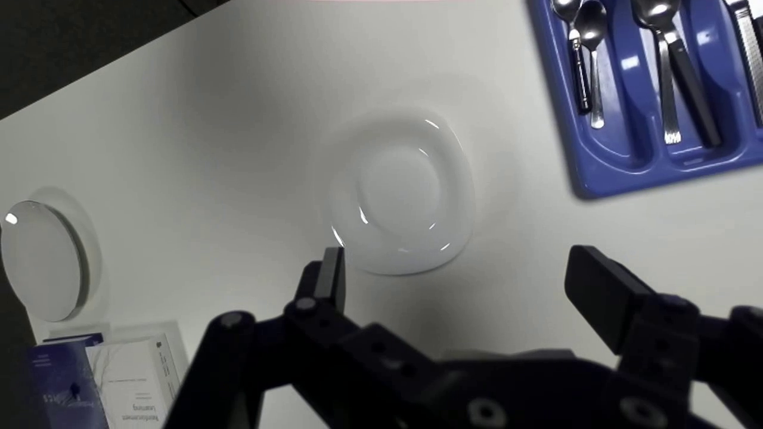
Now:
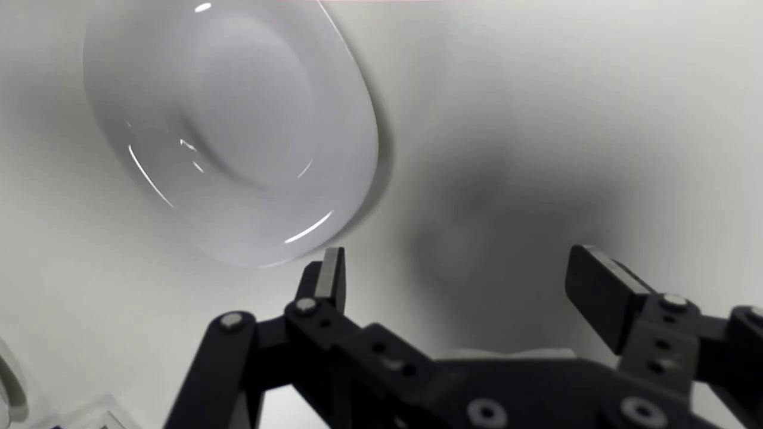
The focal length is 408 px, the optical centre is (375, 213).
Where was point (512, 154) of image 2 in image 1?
[528, 263]
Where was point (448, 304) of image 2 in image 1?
[464, 329]
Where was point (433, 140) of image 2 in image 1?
[493, 242]
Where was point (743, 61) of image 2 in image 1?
[633, 262]
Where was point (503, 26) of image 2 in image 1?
[544, 208]
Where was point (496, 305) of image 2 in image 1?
[491, 337]
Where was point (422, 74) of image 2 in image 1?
[500, 212]
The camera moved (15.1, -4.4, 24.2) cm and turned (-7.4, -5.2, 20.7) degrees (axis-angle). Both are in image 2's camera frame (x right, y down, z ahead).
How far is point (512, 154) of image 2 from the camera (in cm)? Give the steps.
Match in image 1: (528, 263)
Lens distortion: small
With the camera's turn undone = (528, 263) rotated by (7.4, 5.2, -20.7) degrees = (570, 146)
Disparity in x = 570 − 512 = 58 px
Pixels from centre = 570 − 375 = 195 px
Depth = (focal length × move right − pixels from centre × move ahead) / disparity = (408 × 15.1 − 195 × 24.2) / 58 = (6160.8 − 4719) / 58 = 1441.8 / 58 = 24.9 cm
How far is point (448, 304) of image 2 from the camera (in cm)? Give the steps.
Match in image 1: (464, 329)
Lens distortion: small
With the camera's turn undone = (464, 329) rotated by (7.4, 5.2, -20.7) degrees = (527, 232)
Disparity in x = 527 − 448 = 79 px
Pixels from centre = 527 − 375 = 152 px
Depth = (focal length × move right − pixels from centre × move ahead) / disparity = (408 × 15.1 − 152 × 24.2) / 79 = (6160.8 − 3678.4) / 79 = 2482.4 / 79 = 31.4 cm
